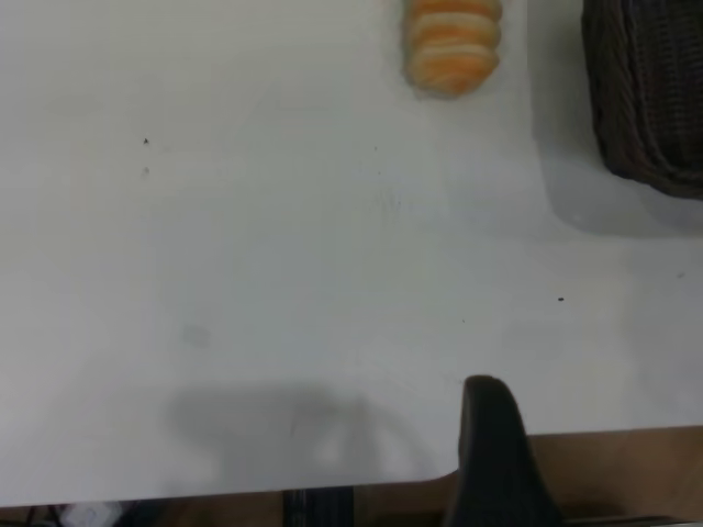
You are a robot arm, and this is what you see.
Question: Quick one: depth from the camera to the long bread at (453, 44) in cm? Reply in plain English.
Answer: From where the picture was taken, the long bread at (453, 44) is about 44.1 centimetres away.

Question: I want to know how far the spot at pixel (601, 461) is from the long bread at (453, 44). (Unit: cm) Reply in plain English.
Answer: As the crow flies, the spot at pixel (601, 461) to the long bread at (453, 44) is 107.5 centimetres.

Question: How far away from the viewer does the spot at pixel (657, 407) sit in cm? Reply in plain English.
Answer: Measured from the camera, the spot at pixel (657, 407) is 45.3 centimetres away.

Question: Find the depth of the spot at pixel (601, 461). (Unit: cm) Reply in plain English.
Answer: The spot at pixel (601, 461) appears at a camera distance of 129.6 centimetres.

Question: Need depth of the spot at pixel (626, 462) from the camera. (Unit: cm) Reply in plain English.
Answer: Relative to the camera, the spot at pixel (626, 462) sits at a depth of 129.9 centimetres.

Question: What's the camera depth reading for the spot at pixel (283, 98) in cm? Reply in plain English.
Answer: Measured from the camera, the spot at pixel (283, 98) is 46.4 centimetres away.

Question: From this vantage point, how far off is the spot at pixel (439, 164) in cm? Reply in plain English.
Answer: Along the camera's viewing axis, the spot at pixel (439, 164) is 46.6 centimetres out.

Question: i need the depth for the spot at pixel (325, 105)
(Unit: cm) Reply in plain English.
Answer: Along the camera's viewing axis, the spot at pixel (325, 105) is 46.6 centimetres out.

